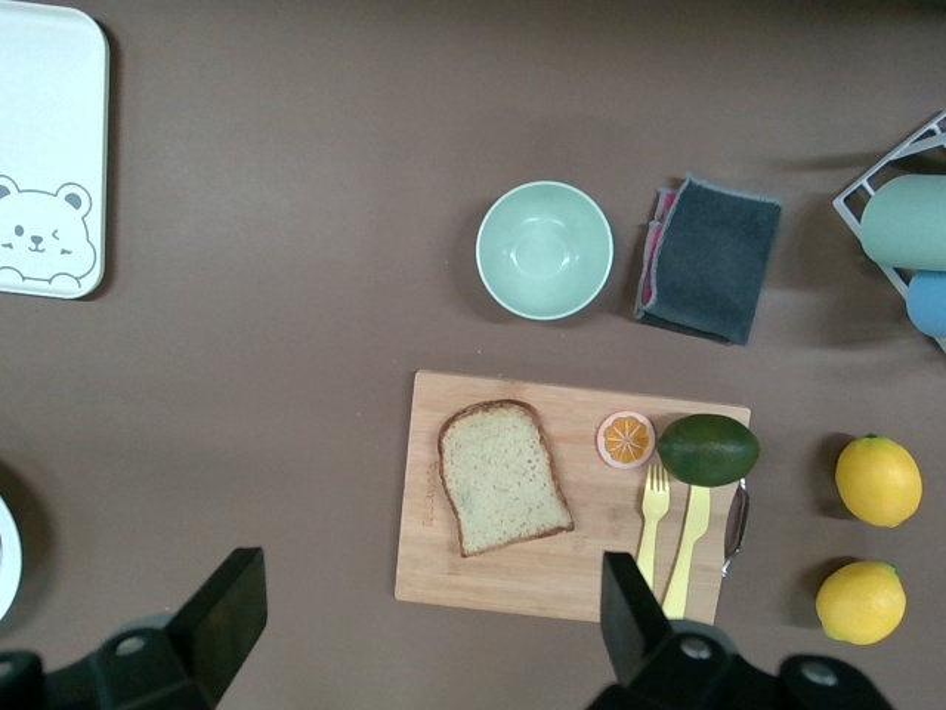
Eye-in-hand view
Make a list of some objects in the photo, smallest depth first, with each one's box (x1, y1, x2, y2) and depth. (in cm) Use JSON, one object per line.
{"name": "green cup", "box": [860, 175, 946, 271], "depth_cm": 47.3}
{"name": "green avocado", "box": [656, 414, 760, 487], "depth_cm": 51.0}
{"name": "yellow lemon", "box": [835, 435, 922, 528], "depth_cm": 52.3}
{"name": "yellow lemon", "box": [816, 561, 906, 645], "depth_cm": 53.6}
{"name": "dark blue cloth", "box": [636, 176, 782, 345], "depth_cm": 53.7}
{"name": "white bear tray", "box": [0, 0, 108, 299], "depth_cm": 54.5}
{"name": "mint green bowl", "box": [476, 180, 613, 320], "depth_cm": 54.9}
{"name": "orange slice", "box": [596, 411, 656, 469], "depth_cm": 56.1}
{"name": "yellow fork", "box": [637, 464, 670, 587], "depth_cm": 56.4}
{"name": "bread slice", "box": [438, 399, 575, 558], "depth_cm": 57.0}
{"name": "yellow knife", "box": [662, 485, 711, 618], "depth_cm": 57.2}
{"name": "wooden cutting board", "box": [395, 371, 749, 623], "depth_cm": 58.5}

